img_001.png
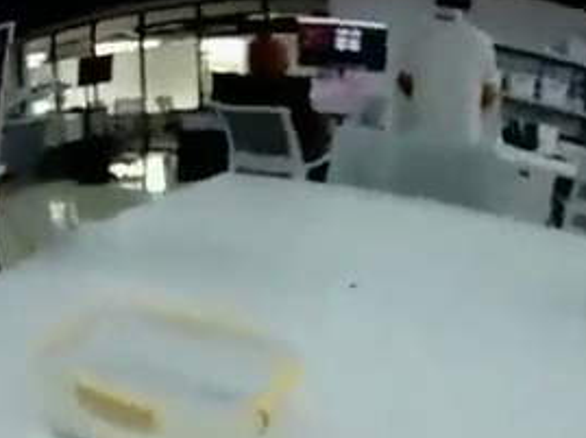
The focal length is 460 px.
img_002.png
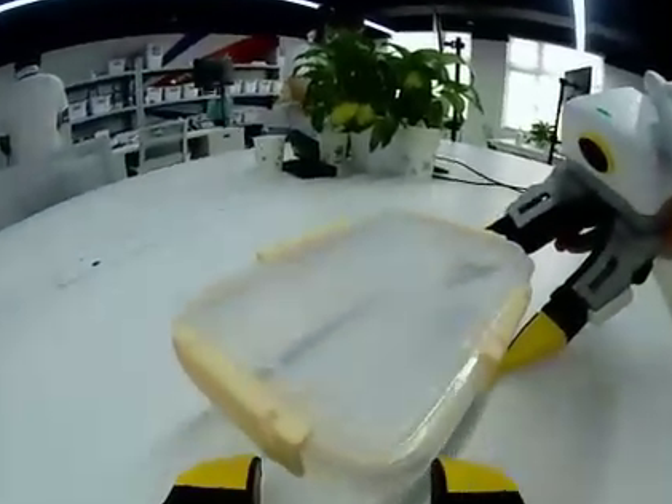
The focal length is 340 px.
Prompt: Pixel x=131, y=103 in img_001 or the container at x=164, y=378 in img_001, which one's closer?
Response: the container at x=164, y=378 in img_001

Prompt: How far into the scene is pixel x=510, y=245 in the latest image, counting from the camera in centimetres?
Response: about 19.0 centimeters

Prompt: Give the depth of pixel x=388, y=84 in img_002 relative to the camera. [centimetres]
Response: about 60.0 centimeters

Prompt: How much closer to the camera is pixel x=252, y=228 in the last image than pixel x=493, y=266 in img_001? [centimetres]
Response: 32.2 centimeters

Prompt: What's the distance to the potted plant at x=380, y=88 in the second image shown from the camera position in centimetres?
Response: about 60.4 centimeters

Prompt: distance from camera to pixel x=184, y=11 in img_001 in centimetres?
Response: about 580.5 centimeters

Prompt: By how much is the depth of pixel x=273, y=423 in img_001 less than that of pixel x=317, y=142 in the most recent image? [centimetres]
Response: 43.7 centimeters

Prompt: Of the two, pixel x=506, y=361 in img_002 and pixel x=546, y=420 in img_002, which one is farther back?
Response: pixel x=506, y=361 in img_002

